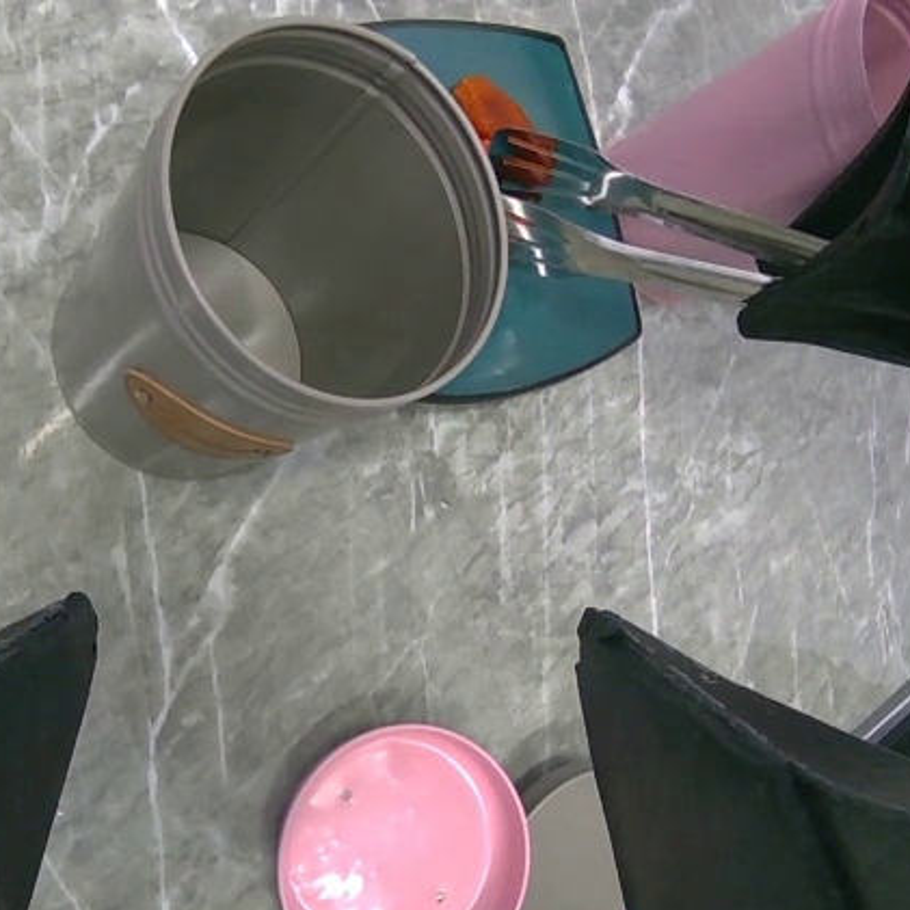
Operator: What's the remaining forward stroke to the pink container seen at (755, 141) in metres? Answer in JSON.
Robot: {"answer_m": 0.316}
